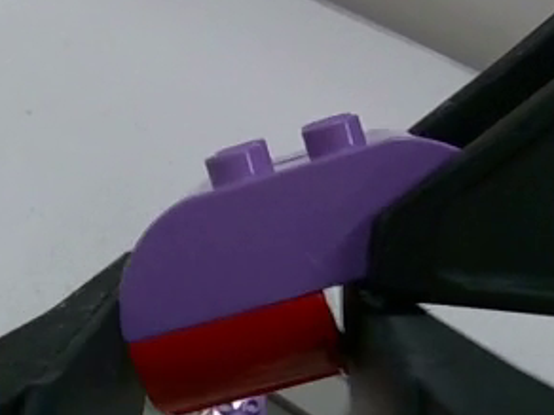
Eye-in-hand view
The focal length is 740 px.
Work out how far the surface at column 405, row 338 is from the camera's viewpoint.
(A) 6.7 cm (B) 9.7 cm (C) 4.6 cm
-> B
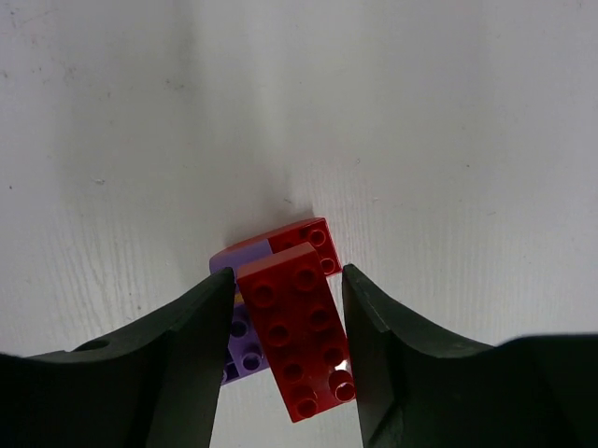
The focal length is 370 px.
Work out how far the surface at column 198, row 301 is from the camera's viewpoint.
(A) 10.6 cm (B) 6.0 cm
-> A
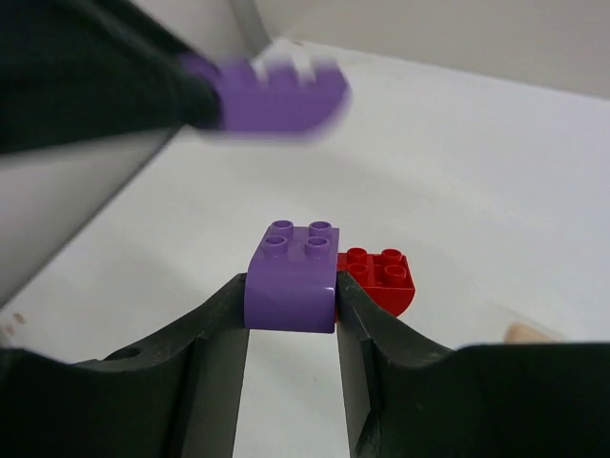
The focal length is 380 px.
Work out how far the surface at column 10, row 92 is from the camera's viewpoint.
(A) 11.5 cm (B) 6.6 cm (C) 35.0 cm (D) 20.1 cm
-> A
